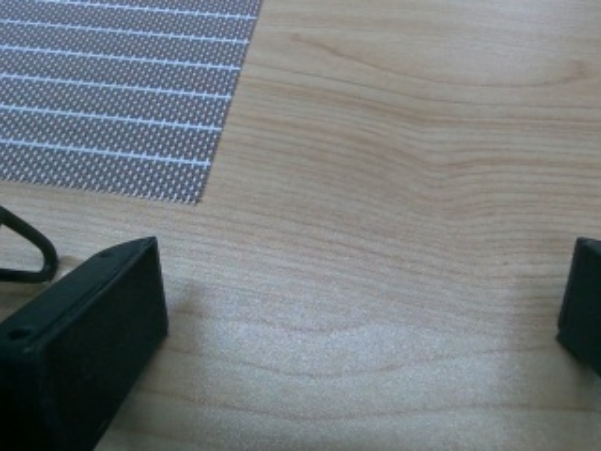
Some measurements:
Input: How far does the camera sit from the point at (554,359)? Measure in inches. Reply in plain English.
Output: Its depth is about 3.5 in.
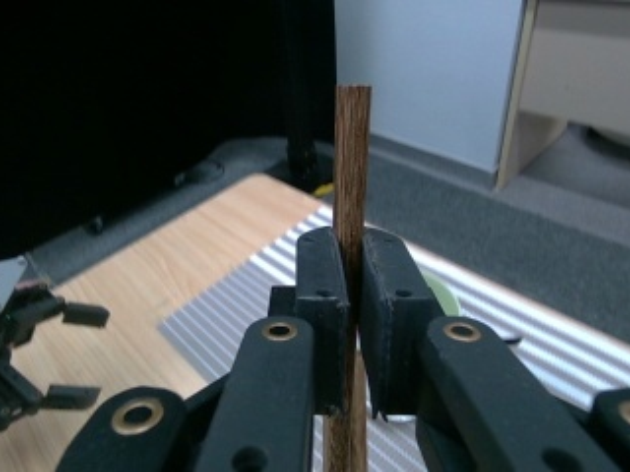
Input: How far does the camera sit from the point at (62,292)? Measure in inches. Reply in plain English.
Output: Its depth is about 23.0 in.
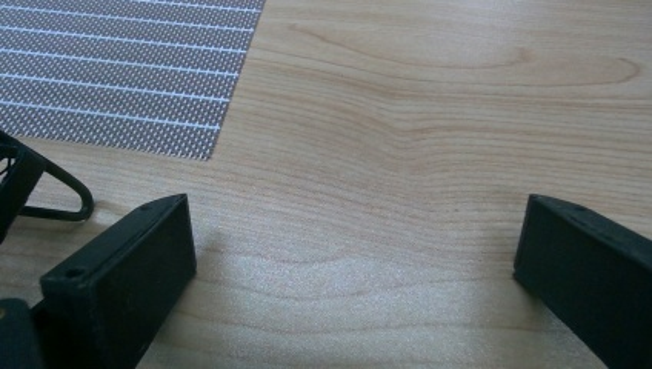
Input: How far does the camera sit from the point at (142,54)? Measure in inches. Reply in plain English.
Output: Its depth is about 5.3 in.
